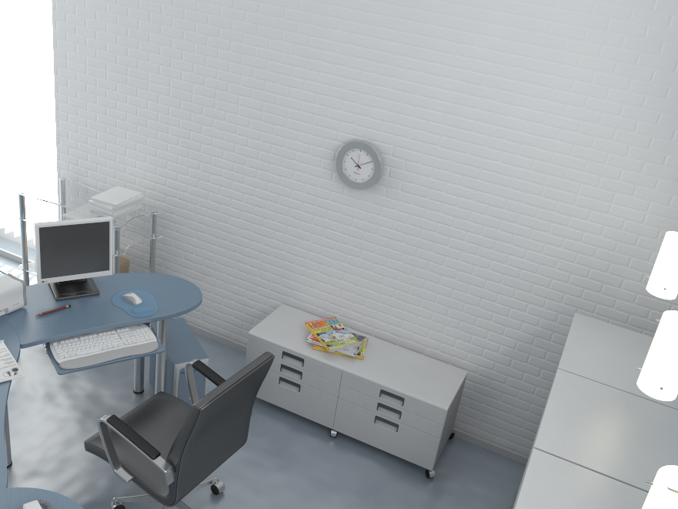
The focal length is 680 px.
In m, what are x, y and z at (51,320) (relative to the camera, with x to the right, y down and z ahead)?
(-1.40, 0.32, 3.35)

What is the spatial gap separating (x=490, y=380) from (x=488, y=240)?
2.80 feet

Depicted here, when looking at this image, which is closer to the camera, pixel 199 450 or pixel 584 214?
pixel 199 450

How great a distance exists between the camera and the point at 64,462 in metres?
3.56

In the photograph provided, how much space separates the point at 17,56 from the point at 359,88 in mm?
2604

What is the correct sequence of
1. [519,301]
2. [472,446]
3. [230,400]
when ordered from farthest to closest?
[472,446], [519,301], [230,400]

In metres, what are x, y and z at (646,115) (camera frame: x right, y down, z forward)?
(1.43, -0.65, 3.14)

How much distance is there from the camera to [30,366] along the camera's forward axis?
4.22 metres

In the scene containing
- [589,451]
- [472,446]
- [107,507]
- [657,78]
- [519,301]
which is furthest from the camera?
[472,446]

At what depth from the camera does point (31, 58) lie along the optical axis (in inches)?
187

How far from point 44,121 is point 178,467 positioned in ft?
10.2

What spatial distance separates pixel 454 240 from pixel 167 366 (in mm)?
1747

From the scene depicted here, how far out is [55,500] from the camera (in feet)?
7.81

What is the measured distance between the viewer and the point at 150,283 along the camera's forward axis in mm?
3801

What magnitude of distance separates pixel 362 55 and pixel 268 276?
1.54 metres

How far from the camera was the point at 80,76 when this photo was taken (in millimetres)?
4498

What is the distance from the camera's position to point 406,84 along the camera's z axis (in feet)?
11.7

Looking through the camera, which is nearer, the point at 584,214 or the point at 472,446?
the point at 584,214

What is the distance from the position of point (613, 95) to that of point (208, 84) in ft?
7.50

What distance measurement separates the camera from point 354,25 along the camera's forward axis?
359cm

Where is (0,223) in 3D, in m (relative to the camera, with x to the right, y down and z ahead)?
(-2.68, -0.24, 5.44)

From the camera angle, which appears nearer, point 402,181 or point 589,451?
point 589,451

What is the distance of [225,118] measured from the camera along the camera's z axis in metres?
4.13
